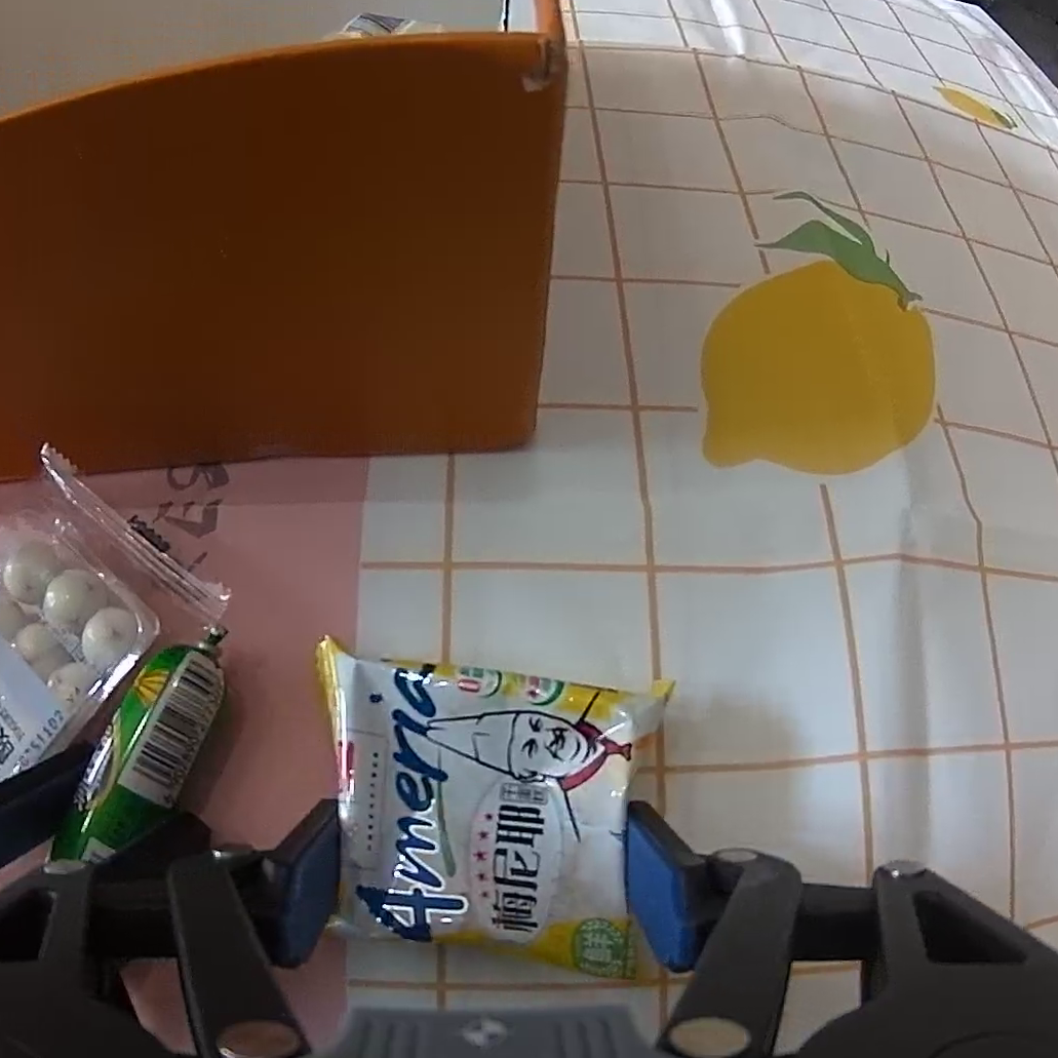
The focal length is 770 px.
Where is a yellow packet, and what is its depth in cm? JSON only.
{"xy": [483, 786], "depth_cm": 13.5}
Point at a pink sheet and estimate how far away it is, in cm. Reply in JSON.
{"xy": [283, 545], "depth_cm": 18.2}
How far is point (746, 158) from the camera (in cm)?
22.9
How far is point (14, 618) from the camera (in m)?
0.160
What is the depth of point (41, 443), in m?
0.171
